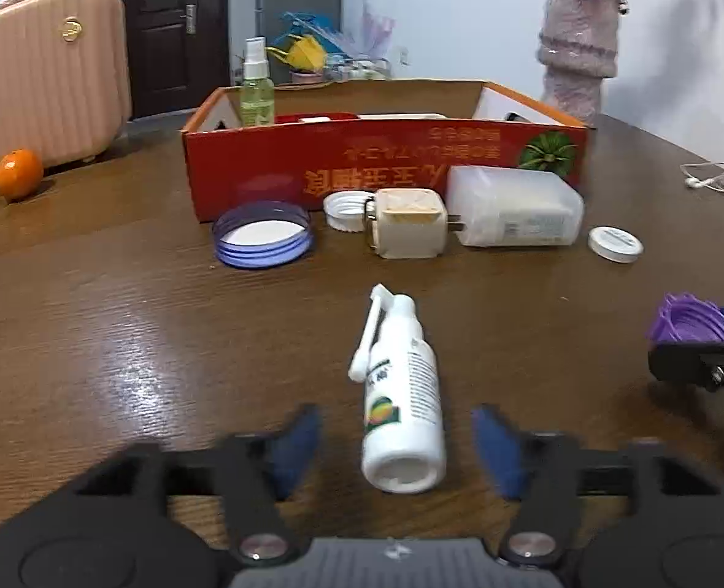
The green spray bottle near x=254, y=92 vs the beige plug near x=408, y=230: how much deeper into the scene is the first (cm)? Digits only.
11.9

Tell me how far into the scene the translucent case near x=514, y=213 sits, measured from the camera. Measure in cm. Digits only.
27.7

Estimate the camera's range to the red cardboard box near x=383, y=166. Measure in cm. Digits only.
32.8

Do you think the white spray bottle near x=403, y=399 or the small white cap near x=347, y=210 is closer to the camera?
white spray bottle

